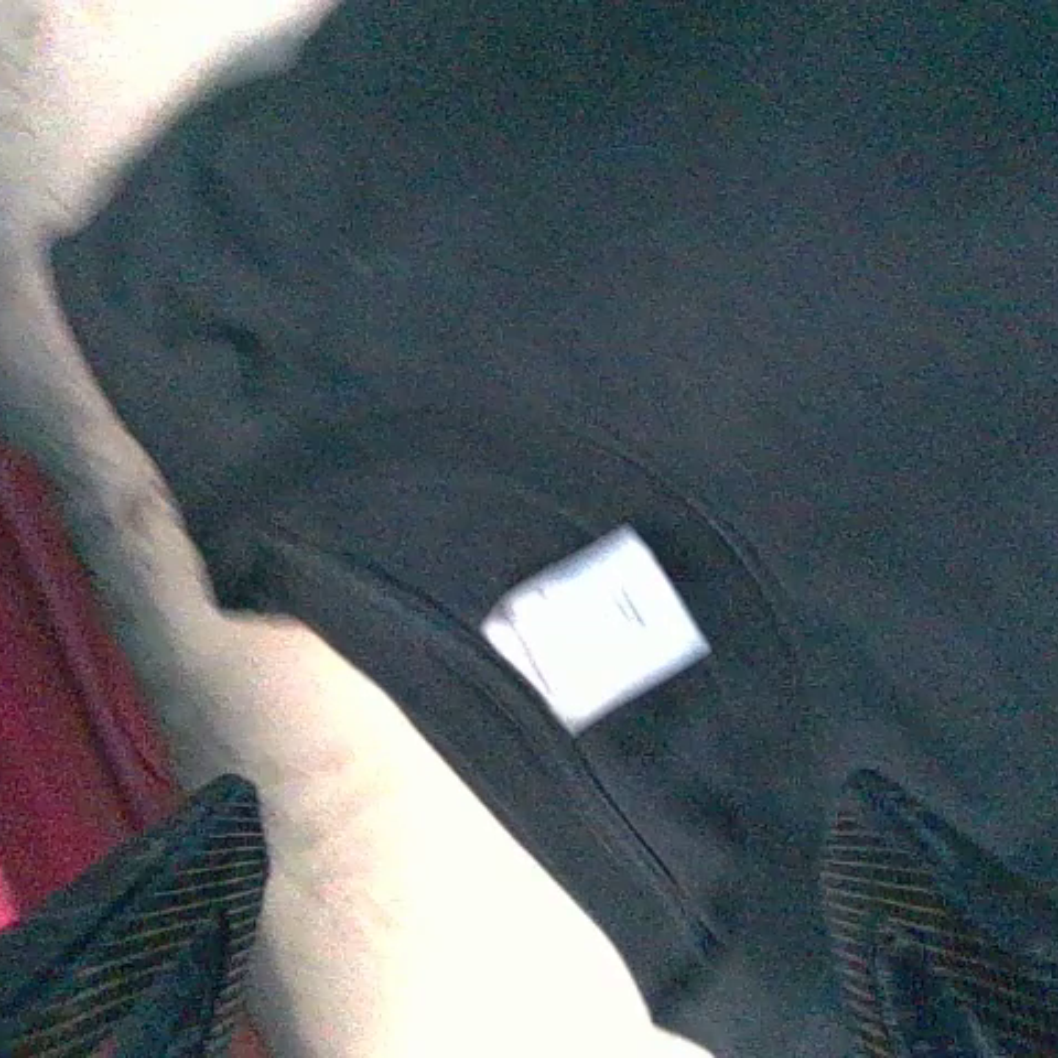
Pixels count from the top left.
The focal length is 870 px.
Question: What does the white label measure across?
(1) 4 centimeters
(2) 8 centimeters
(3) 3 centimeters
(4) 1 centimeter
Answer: (1) 4 centimeters

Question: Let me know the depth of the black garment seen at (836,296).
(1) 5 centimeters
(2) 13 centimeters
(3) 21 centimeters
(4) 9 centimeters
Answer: (3) 21 centimeters

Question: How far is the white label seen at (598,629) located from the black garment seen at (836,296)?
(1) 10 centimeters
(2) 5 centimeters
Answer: (1) 10 centimeters

